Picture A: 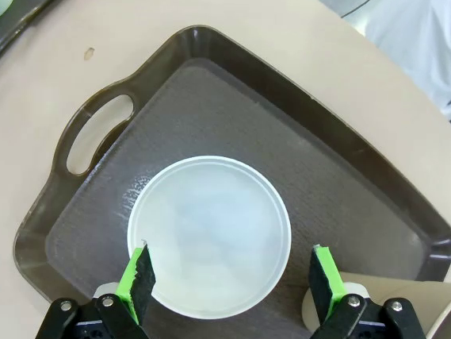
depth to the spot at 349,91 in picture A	28.8 cm
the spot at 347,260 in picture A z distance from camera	25.3 cm
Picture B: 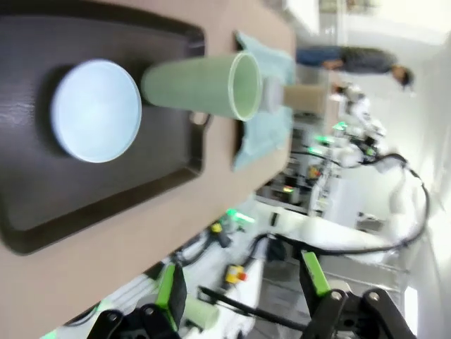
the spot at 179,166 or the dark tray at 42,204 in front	the dark tray at 42,204
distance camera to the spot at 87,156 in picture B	28.1 cm
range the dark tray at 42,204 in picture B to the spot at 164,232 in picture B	31.7 cm
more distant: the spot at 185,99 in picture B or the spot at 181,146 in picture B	the spot at 181,146 in picture B
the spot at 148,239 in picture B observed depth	50.8 cm
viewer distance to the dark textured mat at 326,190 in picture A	26.2 cm
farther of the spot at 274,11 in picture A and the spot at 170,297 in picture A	the spot at 274,11 in picture A
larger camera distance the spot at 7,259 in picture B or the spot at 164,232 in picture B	the spot at 164,232 in picture B
